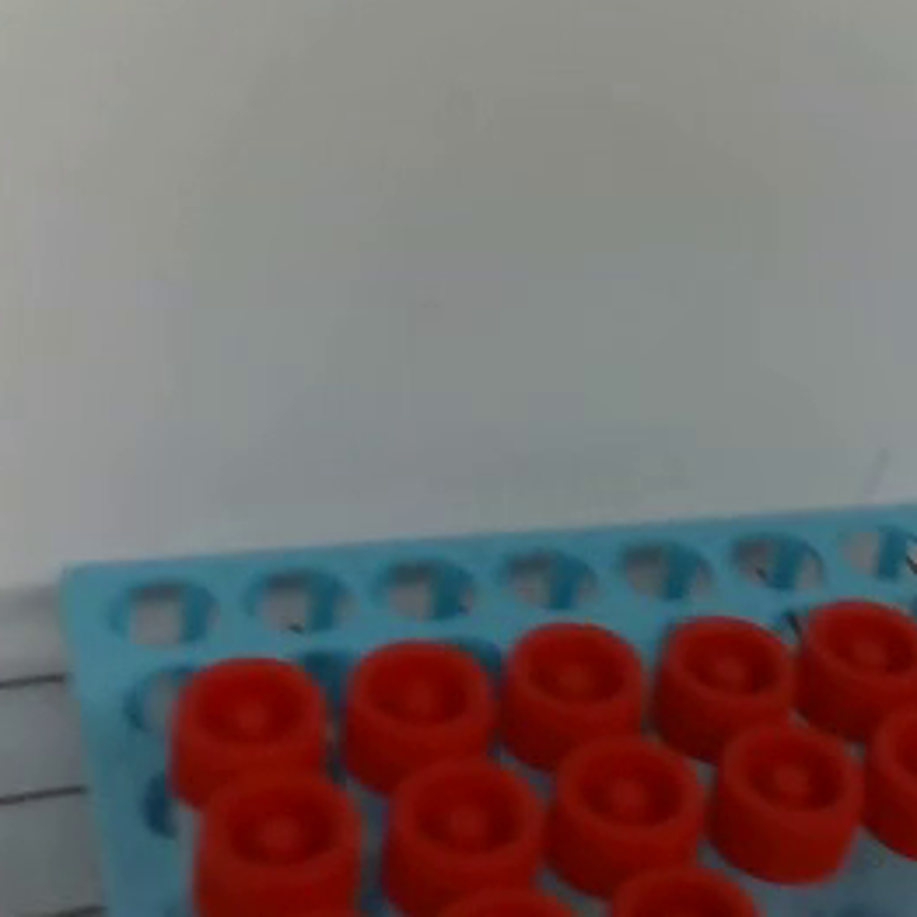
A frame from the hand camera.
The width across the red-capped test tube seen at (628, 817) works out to 3.2 centimetres.
